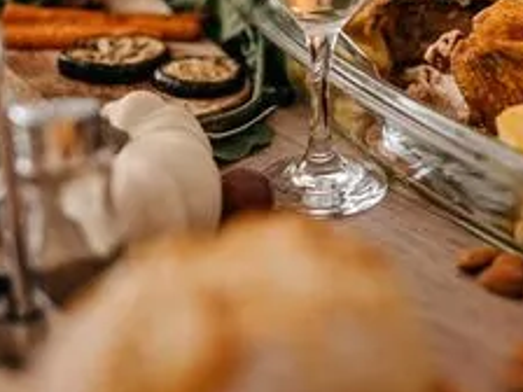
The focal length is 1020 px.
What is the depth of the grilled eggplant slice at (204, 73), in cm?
78.7
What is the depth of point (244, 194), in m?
0.61
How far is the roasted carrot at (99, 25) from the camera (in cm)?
93.3
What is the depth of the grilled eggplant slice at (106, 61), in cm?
82.6
